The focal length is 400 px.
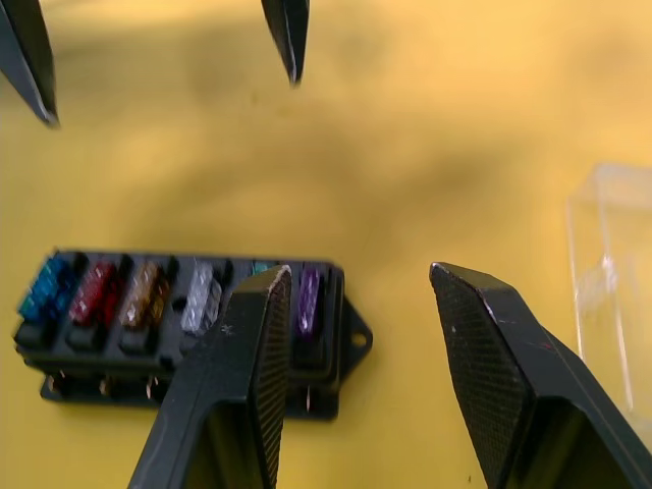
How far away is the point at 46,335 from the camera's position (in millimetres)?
116

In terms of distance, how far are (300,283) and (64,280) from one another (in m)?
0.08

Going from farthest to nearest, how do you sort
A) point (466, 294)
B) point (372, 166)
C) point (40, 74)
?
point (372, 166) → point (40, 74) → point (466, 294)

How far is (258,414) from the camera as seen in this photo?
0.06m

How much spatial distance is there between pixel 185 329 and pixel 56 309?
4.3 centimetres

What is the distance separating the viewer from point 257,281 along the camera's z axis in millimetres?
84

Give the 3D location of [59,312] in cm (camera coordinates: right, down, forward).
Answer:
(-8.2, 2.1, 12.1)

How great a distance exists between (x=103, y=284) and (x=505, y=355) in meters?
0.11

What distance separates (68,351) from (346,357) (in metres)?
0.08

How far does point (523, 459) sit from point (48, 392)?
0.448 feet

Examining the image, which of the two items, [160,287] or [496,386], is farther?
[160,287]

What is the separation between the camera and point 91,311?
0.381ft

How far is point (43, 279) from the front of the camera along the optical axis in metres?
0.12

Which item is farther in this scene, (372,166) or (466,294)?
(372,166)

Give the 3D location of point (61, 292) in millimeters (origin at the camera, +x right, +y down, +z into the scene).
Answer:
(-84, 16, 124)

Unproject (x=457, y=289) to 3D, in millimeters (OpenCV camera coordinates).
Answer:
(27, 10, 84)

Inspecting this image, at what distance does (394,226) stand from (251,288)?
0.09 m

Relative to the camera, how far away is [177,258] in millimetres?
130

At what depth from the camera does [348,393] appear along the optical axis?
0.390 ft

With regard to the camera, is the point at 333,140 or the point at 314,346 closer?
the point at 314,346

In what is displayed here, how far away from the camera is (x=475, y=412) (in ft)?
0.25

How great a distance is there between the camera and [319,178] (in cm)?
16.6

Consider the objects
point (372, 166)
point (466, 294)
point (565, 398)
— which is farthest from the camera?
point (372, 166)
